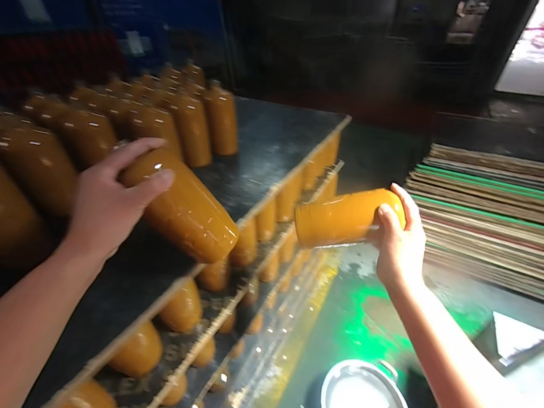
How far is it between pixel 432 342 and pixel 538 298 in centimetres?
161.6

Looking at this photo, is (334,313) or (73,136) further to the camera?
(334,313)

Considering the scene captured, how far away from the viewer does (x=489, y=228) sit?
135.2cm

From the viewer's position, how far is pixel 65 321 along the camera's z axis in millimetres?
235

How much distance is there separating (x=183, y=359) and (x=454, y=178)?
1.47 meters

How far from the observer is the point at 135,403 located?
0.43 metres

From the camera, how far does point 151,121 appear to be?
0.50 meters

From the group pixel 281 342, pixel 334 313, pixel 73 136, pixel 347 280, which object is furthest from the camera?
pixel 347 280

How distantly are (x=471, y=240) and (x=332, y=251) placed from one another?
803 millimetres

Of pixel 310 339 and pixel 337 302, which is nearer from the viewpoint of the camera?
pixel 310 339

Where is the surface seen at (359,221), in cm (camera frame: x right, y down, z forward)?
(13.1, 2.6, 36.5)

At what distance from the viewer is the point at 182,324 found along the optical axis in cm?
49.9

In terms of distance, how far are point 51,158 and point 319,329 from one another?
136.6 centimetres

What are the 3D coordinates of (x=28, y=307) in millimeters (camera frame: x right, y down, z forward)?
(-205, 87, 205)

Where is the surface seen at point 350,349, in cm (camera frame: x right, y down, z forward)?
(39.9, 74.5, 124.3)

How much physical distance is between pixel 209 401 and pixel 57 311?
702 mm

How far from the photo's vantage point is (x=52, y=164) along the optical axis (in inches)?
17.91

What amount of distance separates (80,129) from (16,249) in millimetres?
239

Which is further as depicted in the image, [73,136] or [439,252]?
[439,252]

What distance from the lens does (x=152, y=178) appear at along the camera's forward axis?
0.26 meters

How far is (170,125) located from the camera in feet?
1.73

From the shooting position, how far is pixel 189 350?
1.586 feet

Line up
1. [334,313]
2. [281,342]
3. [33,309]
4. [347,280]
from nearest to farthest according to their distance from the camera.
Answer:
[33,309] → [281,342] → [334,313] → [347,280]
